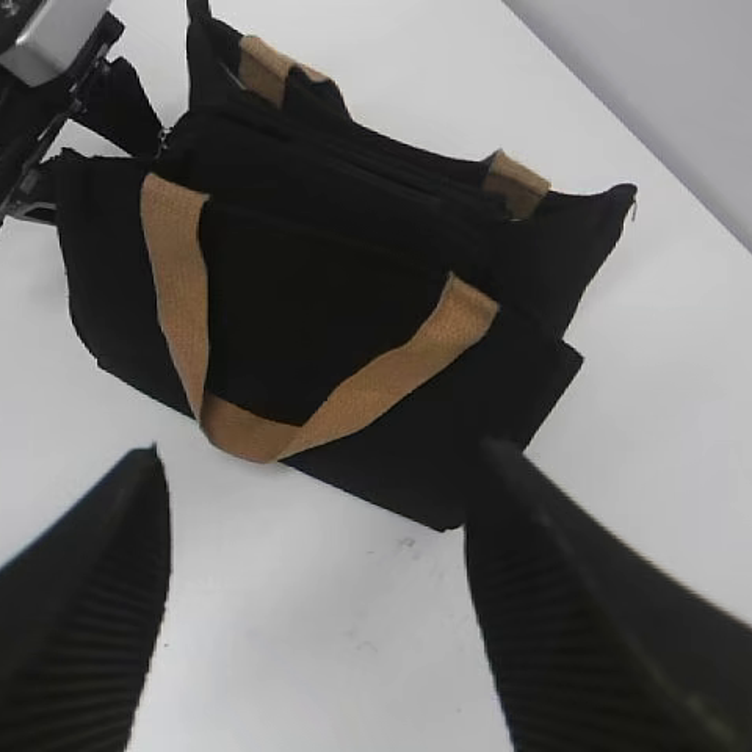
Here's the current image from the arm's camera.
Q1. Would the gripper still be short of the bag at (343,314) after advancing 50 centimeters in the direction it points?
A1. no

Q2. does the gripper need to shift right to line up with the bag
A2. yes

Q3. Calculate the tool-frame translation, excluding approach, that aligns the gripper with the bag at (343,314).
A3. right by 1.3 centimeters, down by 5.1 centimeters

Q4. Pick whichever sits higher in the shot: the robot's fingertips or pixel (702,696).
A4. the robot's fingertips

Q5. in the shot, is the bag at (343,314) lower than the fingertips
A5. no

